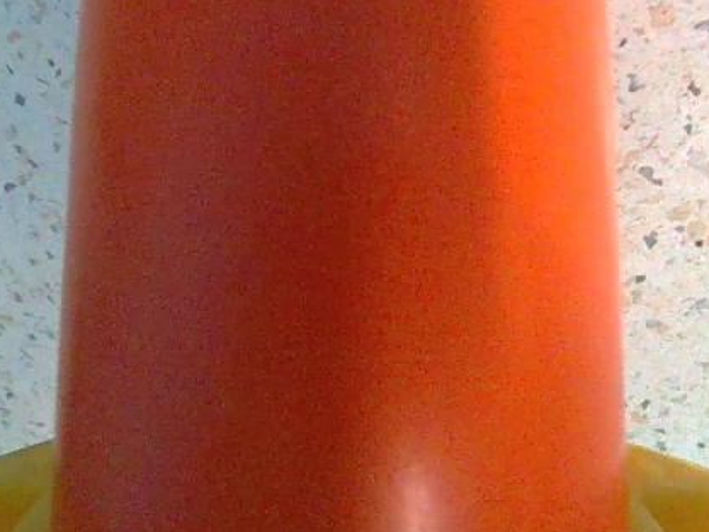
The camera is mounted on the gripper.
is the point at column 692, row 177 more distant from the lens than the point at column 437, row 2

Yep

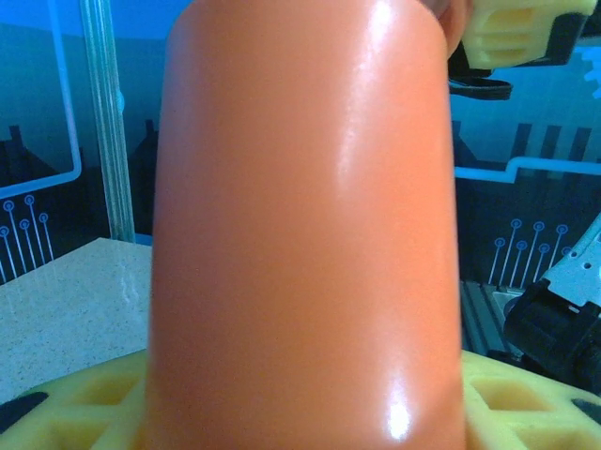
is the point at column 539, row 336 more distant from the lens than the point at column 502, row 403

Yep

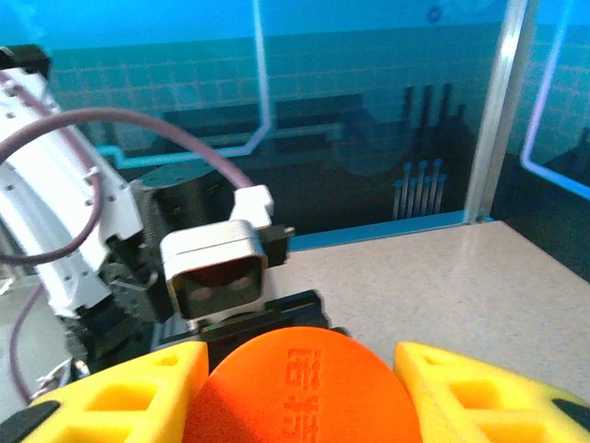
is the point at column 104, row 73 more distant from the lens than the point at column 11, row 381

Yep

